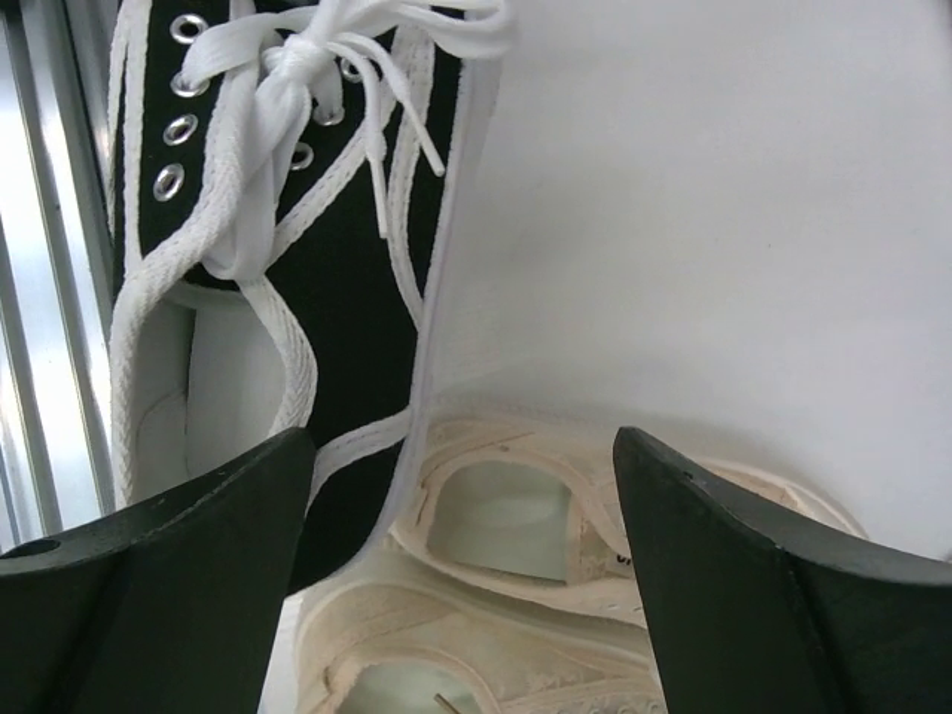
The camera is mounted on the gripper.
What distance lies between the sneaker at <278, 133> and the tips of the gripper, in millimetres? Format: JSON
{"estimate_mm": 85}

